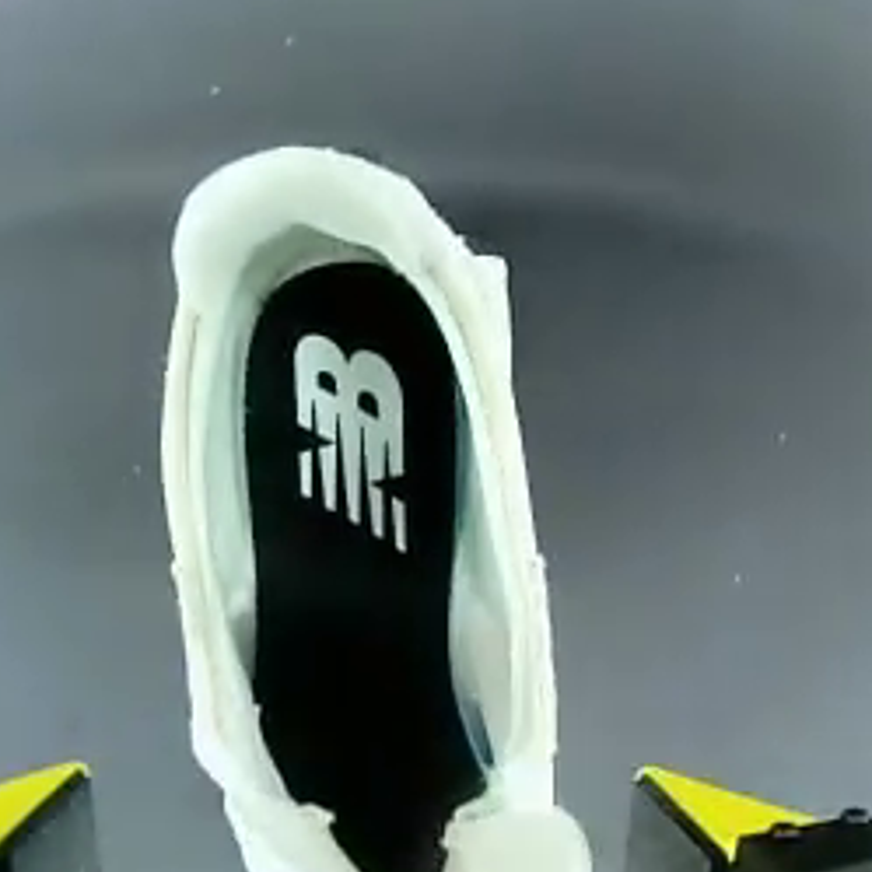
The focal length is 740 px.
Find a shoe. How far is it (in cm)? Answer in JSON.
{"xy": [348, 495], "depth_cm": 20.0}
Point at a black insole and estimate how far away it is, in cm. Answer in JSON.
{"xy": [348, 372], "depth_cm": 19.3}
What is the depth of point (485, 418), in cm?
15.4
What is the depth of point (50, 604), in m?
0.262
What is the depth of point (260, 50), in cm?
21.8
